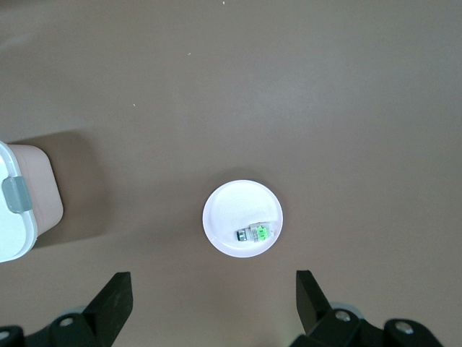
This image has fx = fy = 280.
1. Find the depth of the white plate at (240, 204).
649 mm
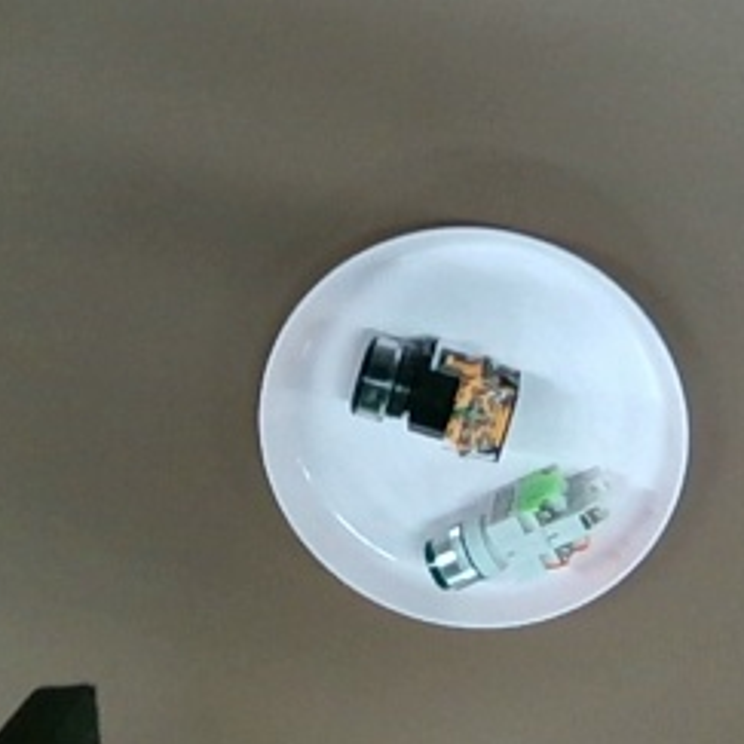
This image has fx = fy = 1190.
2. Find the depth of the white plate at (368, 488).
528 mm
